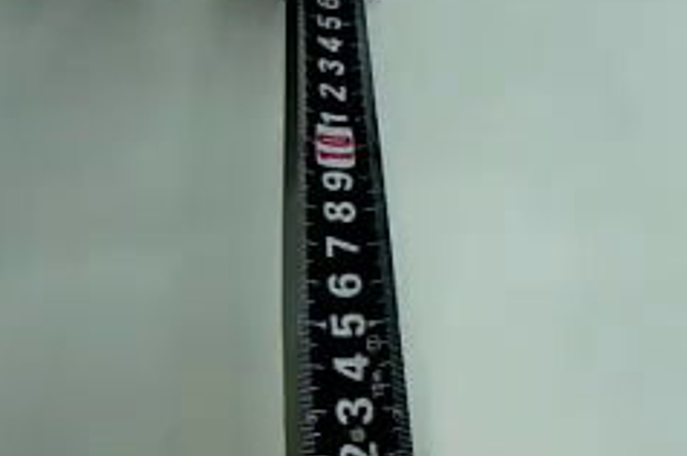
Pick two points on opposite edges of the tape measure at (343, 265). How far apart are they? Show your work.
Actual size ≈ 2.4 cm
Opposite edges: (289, 271), (392, 260)
Apparent size = sqrt((392 - 289)^2 + (271 - 260)^2) = 104 px
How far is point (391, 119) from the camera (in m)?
0.18
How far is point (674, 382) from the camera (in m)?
0.15
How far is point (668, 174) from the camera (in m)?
0.18
